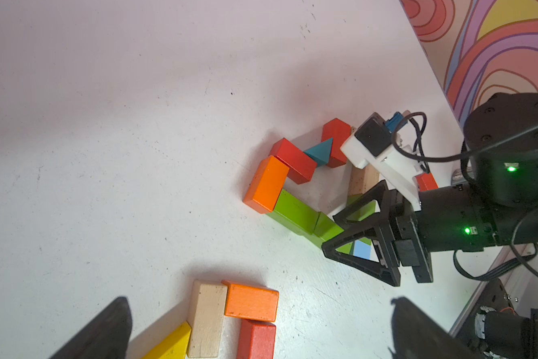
The orange brick near (270, 175) sits 0.237 meters from the gripper's fingertips.
Along the gripper's pointing direction, the small red block near (335, 128) lies ahead of the fingertips by 0.309 meters.
The left-right offset of the small red block near (335, 128) with respect to the end effector is 0.114 meters to the right.
